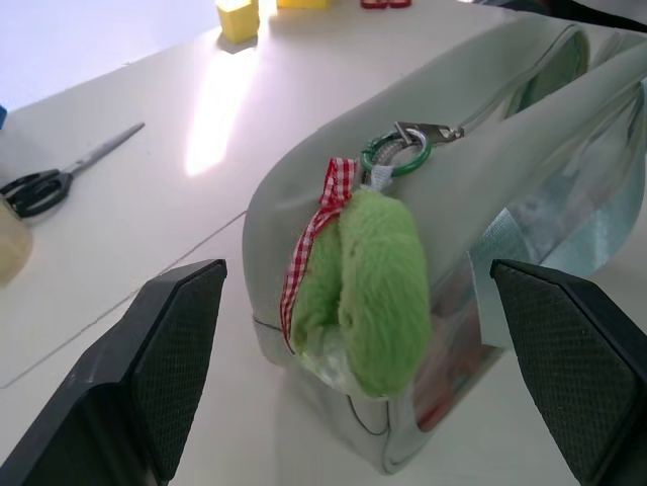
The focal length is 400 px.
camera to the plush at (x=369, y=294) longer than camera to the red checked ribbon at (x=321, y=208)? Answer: No
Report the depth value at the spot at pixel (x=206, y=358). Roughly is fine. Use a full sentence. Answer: Seen from the camera, the spot at pixel (x=206, y=358) lies at a depth of 9 cm.
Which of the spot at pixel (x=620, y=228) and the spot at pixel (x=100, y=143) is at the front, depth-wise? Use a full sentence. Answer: Weighing the spot at pixel (x=620, y=228) against the spot at pixel (x=100, y=143) for camera distance, the nearer is the spot at pixel (x=620, y=228).
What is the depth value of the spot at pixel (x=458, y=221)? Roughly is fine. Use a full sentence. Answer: The distance between the lens and the spot at pixel (x=458, y=221) is 11 cm.
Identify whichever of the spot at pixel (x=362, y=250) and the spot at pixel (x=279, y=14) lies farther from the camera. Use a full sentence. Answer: Of the spot at pixel (x=362, y=250) and the spot at pixel (x=279, y=14), the one with the larger depth is the spot at pixel (x=279, y=14).
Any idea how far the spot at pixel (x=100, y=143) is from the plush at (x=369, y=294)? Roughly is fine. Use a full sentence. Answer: The distance of the spot at pixel (x=100, y=143) from the plush at (x=369, y=294) is about 48 cm.
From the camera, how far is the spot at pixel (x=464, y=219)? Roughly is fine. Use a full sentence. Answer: The spot at pixel (x=464, y=219) lies at roughly 12 cm from the camera.
